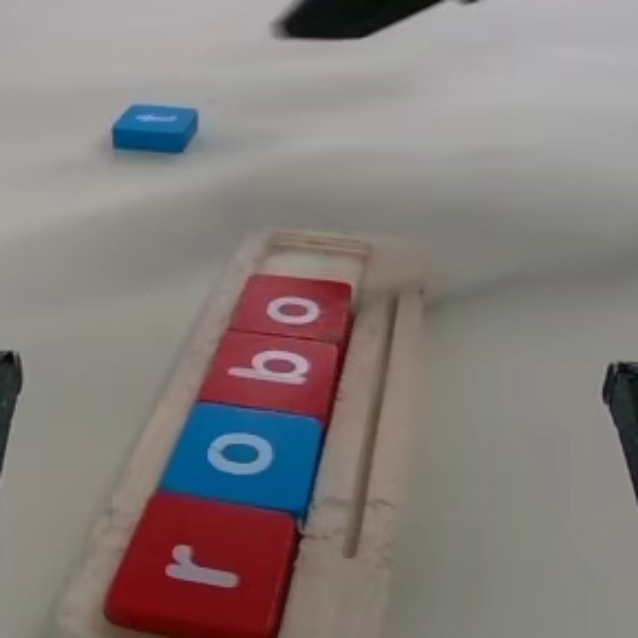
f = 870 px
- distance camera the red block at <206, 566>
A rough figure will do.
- 17 cm
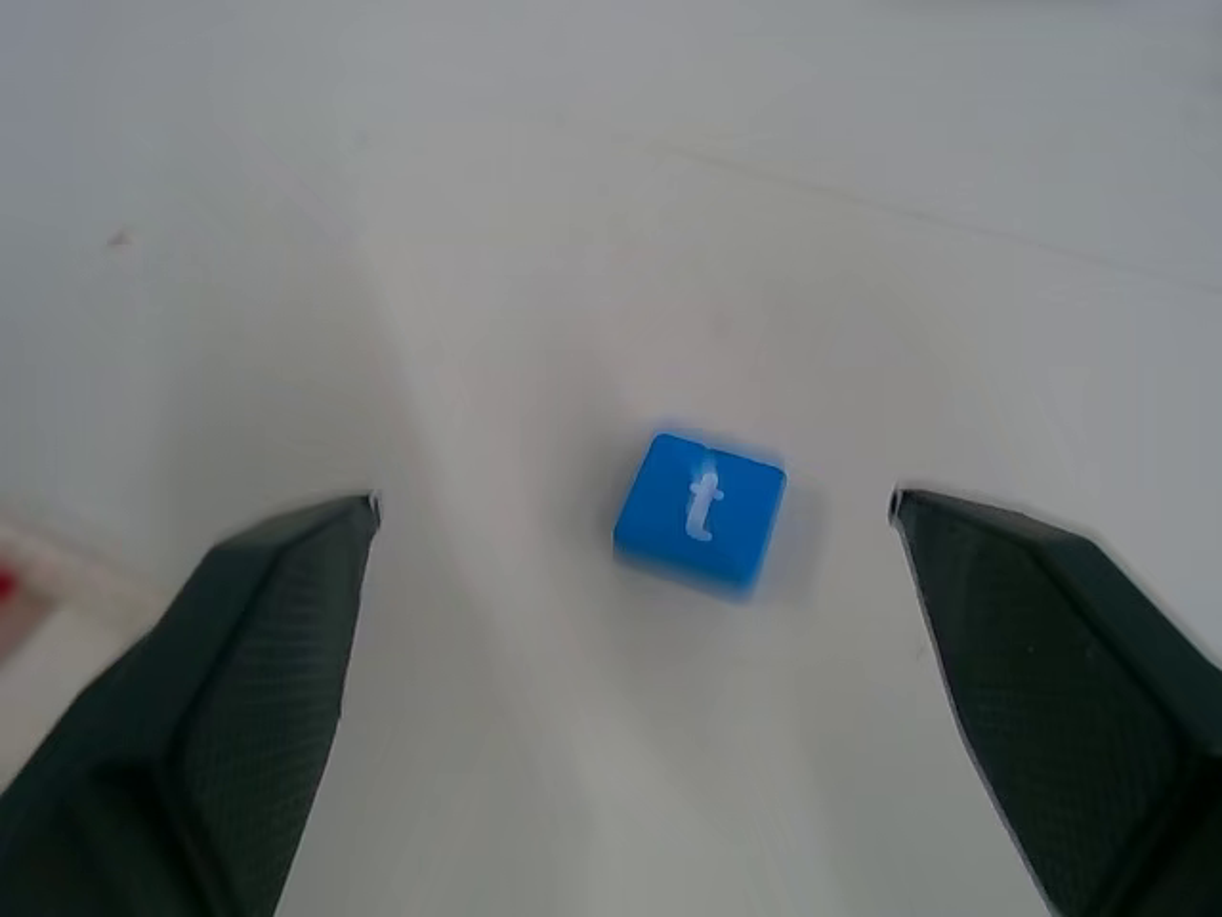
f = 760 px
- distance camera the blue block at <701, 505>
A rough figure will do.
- 17 cm
